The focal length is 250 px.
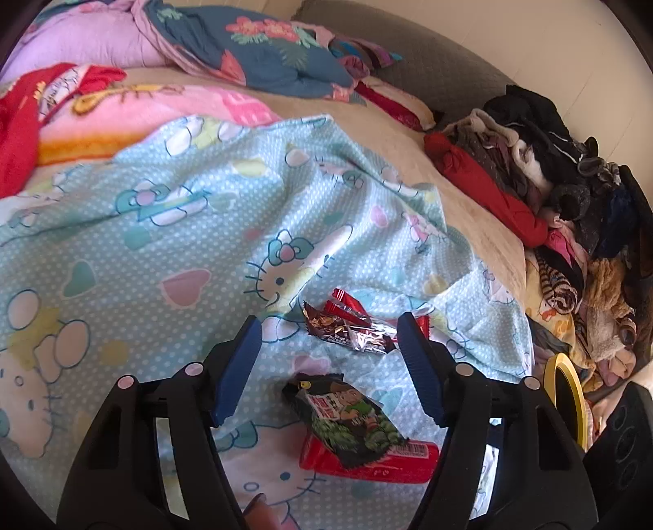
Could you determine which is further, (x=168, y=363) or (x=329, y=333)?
(x=329, y=333)

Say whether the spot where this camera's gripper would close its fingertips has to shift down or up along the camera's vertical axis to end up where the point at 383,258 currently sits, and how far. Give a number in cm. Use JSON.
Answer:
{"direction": "up", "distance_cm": 3.6}

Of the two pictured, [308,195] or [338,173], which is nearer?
[308,195]

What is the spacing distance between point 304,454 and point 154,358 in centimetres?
10.2

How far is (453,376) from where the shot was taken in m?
0.070

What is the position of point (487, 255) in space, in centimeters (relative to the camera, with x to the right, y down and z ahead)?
(32.1, -0.7, 42.7)

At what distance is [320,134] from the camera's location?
1.116 ft

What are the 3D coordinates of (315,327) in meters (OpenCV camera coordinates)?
(-0.007, 0.044, 0.159)

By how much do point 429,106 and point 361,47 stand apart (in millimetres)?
509

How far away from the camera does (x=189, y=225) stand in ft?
0.592

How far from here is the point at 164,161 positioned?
0.188m

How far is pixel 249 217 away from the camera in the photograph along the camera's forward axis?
20.9 cm

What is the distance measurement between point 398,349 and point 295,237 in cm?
12.5

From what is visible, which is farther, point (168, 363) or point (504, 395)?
point (168, 363)

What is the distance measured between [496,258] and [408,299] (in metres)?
0.374

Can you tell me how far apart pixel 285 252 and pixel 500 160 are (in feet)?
2.800

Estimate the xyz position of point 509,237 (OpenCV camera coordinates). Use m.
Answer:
(0.541, -0.066, 0.596)

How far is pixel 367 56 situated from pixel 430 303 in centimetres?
141.8

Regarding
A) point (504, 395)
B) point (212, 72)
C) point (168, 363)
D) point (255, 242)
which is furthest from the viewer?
point (212, 72)

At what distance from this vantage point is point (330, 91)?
2.177 feet

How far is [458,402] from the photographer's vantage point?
6.1 centimetres

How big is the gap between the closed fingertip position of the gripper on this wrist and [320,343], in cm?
3.9

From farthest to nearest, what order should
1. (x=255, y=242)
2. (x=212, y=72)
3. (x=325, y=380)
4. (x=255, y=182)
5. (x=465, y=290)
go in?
(x=212, y=72), (x=465, y=290), (x=255, y=182), (x=255, y=242), (x=325, y=380)

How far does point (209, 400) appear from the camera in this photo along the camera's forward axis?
63mm

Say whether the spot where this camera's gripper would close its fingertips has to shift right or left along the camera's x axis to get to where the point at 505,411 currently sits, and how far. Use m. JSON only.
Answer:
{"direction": "right", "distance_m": 0.060}

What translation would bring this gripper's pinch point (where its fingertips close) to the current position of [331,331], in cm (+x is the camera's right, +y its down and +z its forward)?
(0.4, 1.3, 3.1)

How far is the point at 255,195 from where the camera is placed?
221mm
